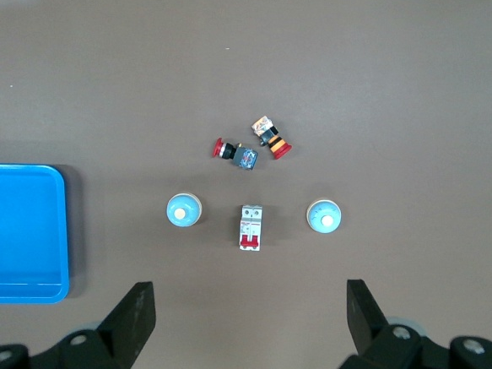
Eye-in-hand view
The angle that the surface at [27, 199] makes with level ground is 1 degree.
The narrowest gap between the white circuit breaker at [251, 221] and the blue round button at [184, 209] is 0.08 meters.
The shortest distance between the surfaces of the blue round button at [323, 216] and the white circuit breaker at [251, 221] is 0.08 meters.
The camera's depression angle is 80 degrees.
